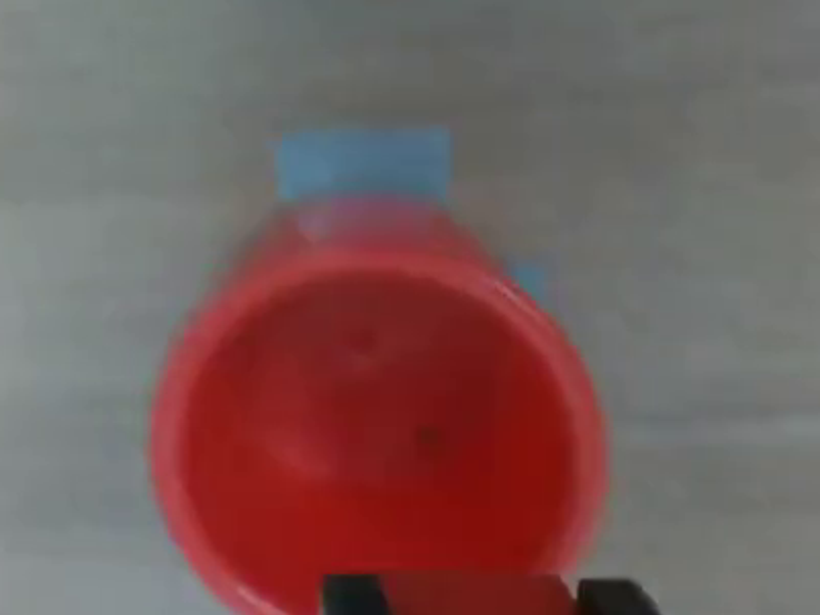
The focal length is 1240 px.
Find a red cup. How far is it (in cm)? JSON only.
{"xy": [371, 409], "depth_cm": 32.9}
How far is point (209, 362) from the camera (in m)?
0.265
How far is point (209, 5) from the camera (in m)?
0.314
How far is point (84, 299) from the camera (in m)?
0.339
